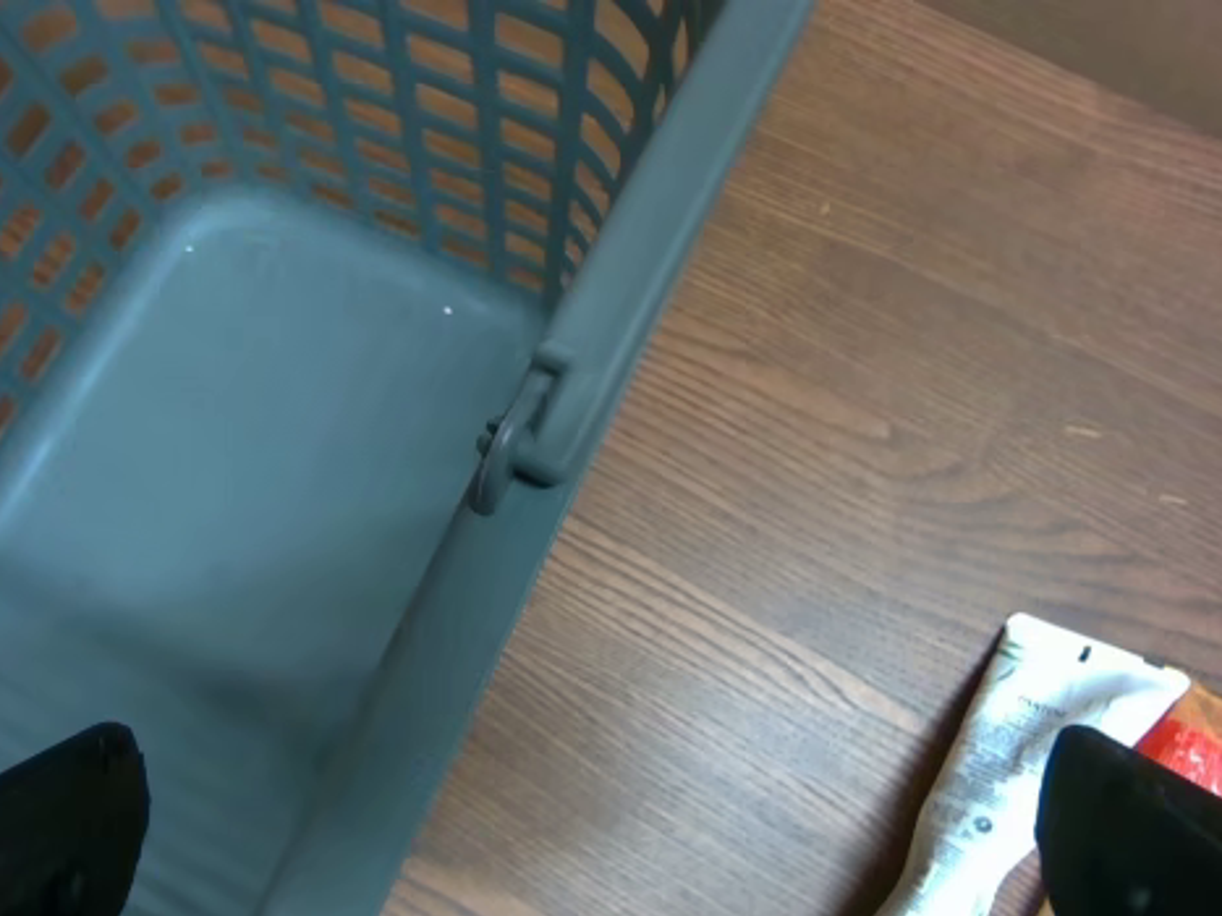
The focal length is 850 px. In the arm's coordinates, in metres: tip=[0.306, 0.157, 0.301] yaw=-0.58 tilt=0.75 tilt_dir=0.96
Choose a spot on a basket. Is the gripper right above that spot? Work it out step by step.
Basket: at (208, 263)
Where the gripper would land: (560, 740)
Error right in the image ≈ -0.180 m
Error up in the image ≈ 0.227 m
Image right, in the arm's axes = (cos(yaw), sin(yaw)) = (cos(-0.58), sin(-0.58)) = (0.836, -0.548)
Image up, in the arm's axes = (-sin(yaw), cos(yaw)) = (0.548, 0.836)
Move = error right × image right + error up × image up = -0.180 × (0.836, -0.548) + 0.227 × (0.548, 0.836) = (-0.026, 0.288) m
New position = tip + move = (0.306, 0.157) + (-0.026, 0.288) = (0.280, 0.445) m
Distance to move = √((-0.026)² + 0.288²) = 0.289 m
Lined up (within 0.02 m)? 0.289 ≥ 0.02, so no
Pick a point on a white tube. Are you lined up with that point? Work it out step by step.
White tube: at (1063, 681)
Where the gripper would land: (560, 740)
Error right in the image ≈ 0.217 m
Error up in the image ≈ 0.025 m
Image right, in the arm's axes = (cos(yaw), sin(yaw)) = (cos(-0.58), sin(-0.58)) = (0.836, -0.548)
Image up, in the arm's axes = (-sin(yaw), cos(yaw)) = (0.548, 0.836)
Move = error right × image right + error up × image up = 0.217 × (0.836, -0.548) + 0.025 × (0.548, 0.836) = (0.195, -0.098) m
New position = tip + move = (0.306, 0.157) + (0.195, -0.098) = (0.501, 0.059) m
Distance to move = √(0.195² + (-0.098)²) = 0.218 m
Lined up (within 0.02 m)? 0.218 ≥ 0.02, so no
